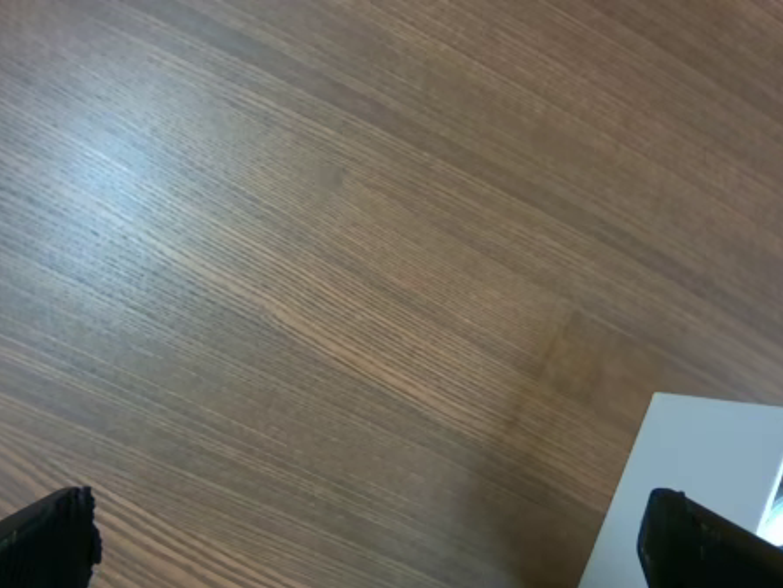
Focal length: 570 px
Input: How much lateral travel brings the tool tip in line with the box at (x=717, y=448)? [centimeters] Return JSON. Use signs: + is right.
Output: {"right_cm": 17.6}
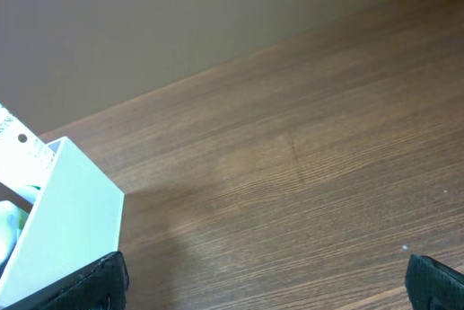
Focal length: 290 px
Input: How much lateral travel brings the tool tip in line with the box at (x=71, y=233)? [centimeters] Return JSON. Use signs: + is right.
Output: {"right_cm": -18.3}
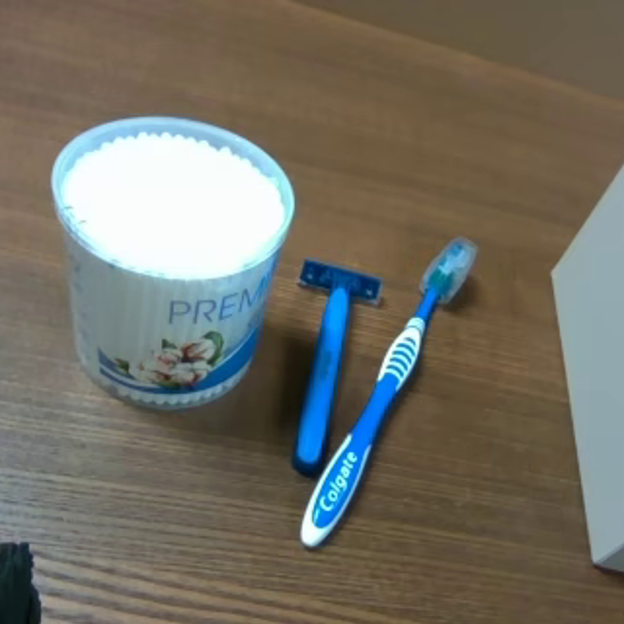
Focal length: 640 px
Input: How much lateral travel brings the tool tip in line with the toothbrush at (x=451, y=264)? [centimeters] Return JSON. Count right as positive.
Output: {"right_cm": 5.4}
